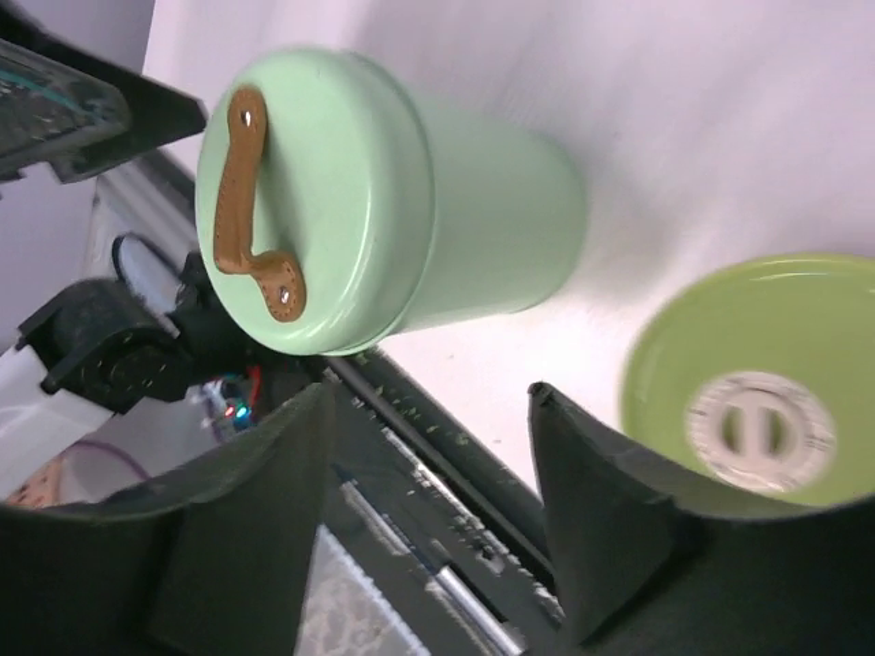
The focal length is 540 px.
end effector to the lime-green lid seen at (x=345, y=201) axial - 4.9 cm.
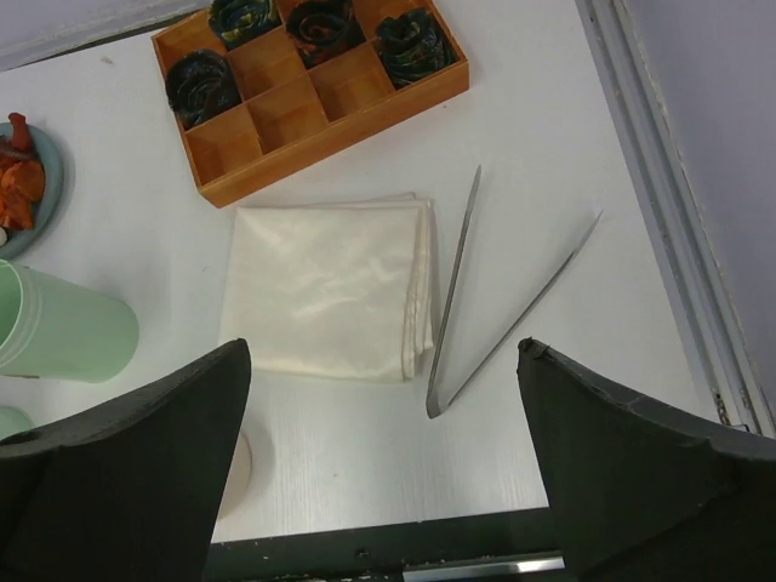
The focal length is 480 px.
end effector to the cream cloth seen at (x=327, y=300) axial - 23.9 cm.
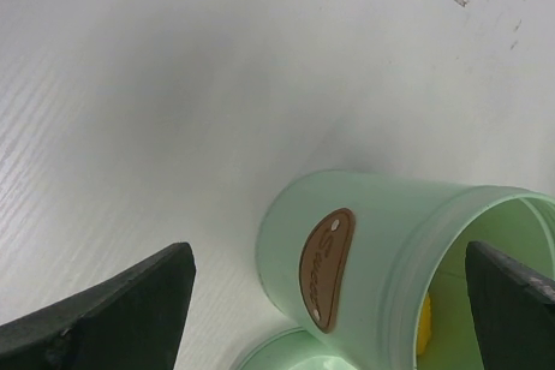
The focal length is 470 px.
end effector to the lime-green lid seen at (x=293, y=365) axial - 1.9 cm.
